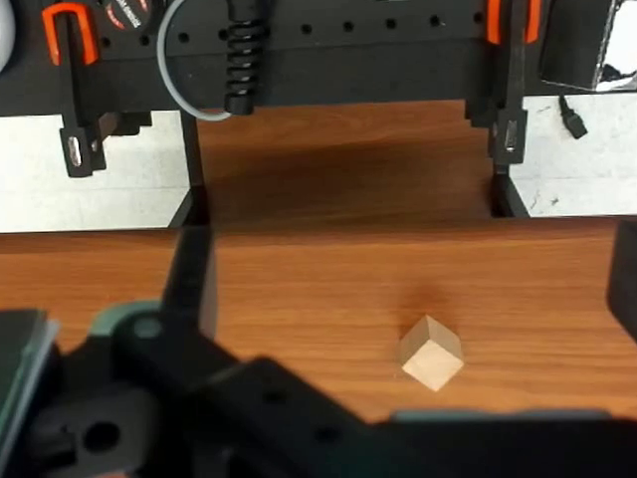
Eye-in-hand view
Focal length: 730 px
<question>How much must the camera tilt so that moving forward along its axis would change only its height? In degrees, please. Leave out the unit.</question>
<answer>22</answer>
